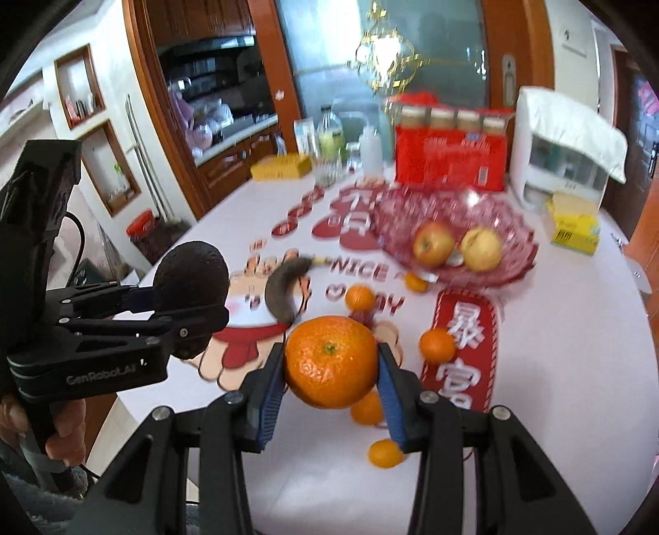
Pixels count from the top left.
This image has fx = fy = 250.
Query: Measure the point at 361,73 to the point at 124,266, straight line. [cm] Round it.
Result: Approximately 170 cm
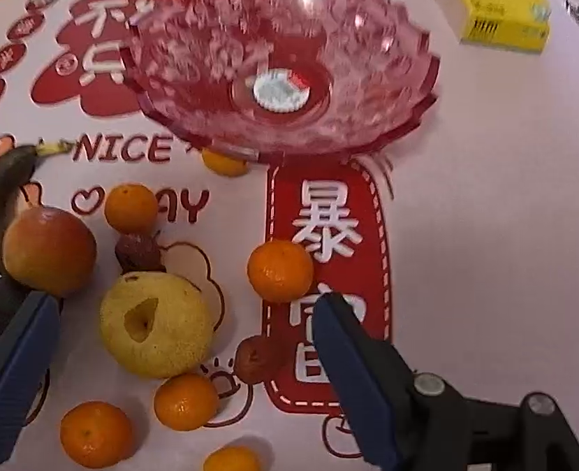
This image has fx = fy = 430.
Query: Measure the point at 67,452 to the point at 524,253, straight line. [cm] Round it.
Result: Approximately 37 cm
